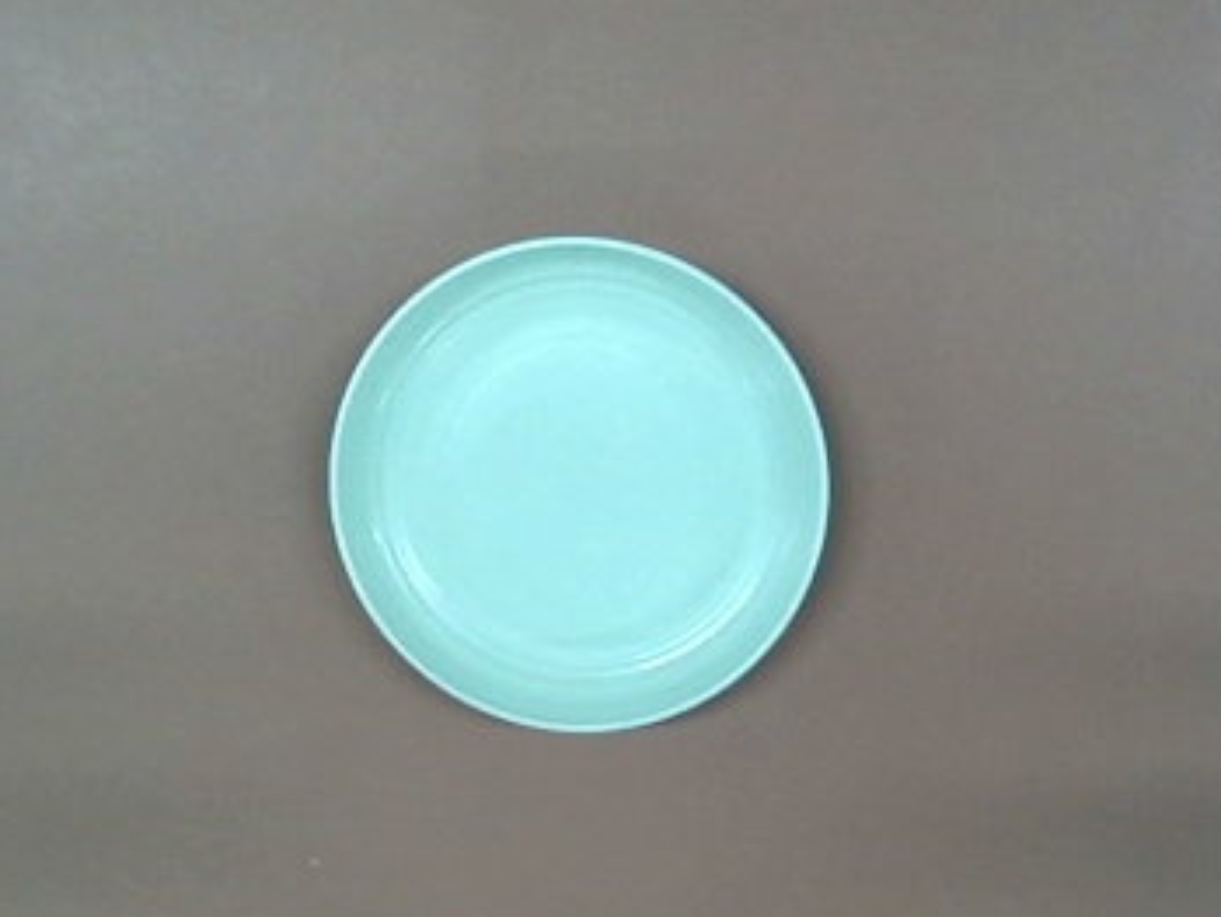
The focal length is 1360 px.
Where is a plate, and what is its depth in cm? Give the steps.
Position in the image: (573, 448)
Edge pixels: (402, 308), (755, 661)
Size in pixels = √((755 − 402)² + (661 − 308)²) = 499 px
Physical size ≈ 19.8 cm
Depth = focal length × physical size ÷ size in pixels = 1360 × 19.8 ÷ 499 = 54.0 cm
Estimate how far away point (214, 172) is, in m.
0.54
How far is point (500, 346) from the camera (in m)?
0.55
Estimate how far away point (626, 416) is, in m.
0.55
